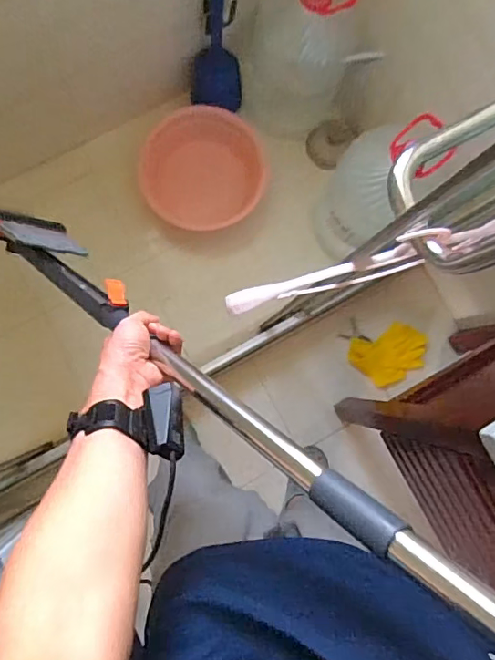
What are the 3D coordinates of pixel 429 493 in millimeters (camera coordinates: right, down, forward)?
(366, 329, 1043)

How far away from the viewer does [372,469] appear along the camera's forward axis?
4.841ft

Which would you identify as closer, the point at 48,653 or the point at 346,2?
the point at 48,653

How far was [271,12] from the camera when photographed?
1.30m

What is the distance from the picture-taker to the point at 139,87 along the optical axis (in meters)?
1.34

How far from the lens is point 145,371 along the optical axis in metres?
0.55

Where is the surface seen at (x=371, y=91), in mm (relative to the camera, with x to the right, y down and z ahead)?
(332, -638, 1399)

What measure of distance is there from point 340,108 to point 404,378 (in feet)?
2.55

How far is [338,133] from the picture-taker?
1491 mm

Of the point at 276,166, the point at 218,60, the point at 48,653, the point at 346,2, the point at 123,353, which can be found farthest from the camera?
the point at 276,166

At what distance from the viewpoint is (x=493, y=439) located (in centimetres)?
65.3

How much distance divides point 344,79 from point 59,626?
4.710ft

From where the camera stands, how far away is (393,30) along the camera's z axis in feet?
4.20

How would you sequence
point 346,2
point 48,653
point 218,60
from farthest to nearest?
1. point 218,60
2. point 346,2
3. point 48,653

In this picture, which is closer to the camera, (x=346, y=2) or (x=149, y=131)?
(x=346, y=2)

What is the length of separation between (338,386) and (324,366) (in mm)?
69

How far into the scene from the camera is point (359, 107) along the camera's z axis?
143.3 cm

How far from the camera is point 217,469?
922 mm

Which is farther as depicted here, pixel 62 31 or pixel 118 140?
pixel 118 140

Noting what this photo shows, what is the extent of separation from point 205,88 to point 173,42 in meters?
0.14

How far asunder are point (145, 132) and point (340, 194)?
57.1 centimetres

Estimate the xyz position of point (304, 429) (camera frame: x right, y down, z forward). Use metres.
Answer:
(0.169, 0.300, 1.550)

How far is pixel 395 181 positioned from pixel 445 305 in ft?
3.37
